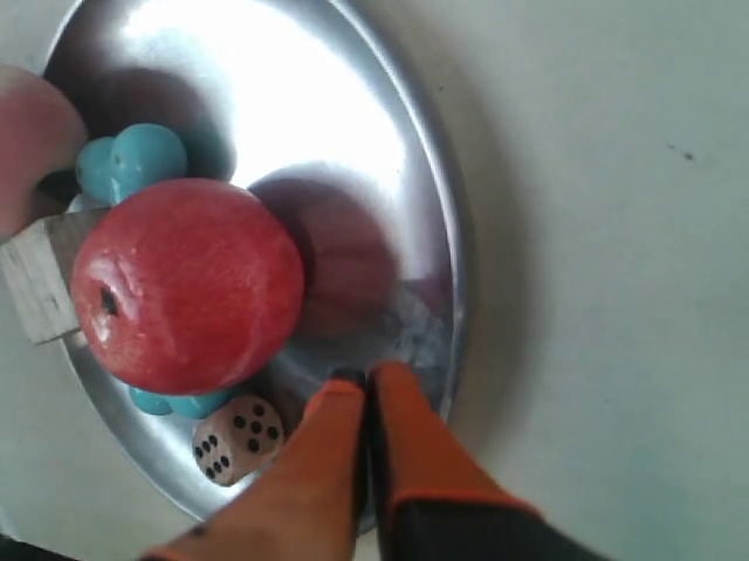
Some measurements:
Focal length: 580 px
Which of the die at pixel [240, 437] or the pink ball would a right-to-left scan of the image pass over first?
the die
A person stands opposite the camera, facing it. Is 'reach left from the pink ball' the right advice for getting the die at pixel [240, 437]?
yes
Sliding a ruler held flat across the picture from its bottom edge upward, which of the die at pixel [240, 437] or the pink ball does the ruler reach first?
the die
